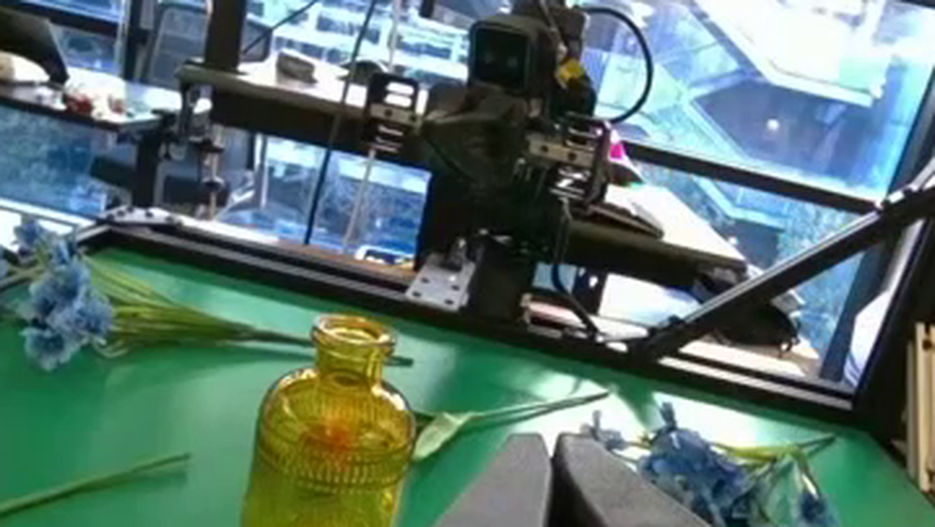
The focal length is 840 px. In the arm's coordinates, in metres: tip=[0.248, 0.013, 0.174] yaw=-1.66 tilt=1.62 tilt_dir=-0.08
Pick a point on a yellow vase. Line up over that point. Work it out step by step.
Yellow vase: pixel (325, 473)
Going straight down, the gripper lands: below the image
Error right in the image ~ -0.044 m
Error up in the image ~ 0.203 m
Image right, in the arm's axes = (cos(yaw), sin(yaw)) = (cos(-1.66), sin(-1.66)) = (-0.089, -0.996)
Image up, in the arm's axes = (-sin(yaw), cos(yaw)) = (0.996, -0.089)
Move = error right * image right + error up * image up = -0.044 * (-0.089, -0.996) + 0.203 * (0.996, -0.089) = (0.206, 0.026) m
New position = tip + move = (0.248, 0.013) + (0.206, 0.026) = (0.454, 0.039) m
Distance to move = sqrt(0.206**2 + 0.026**2) = 0.208 m
Lined up before the move (within 0.02 m)? 0.208 >= 0.02, so no
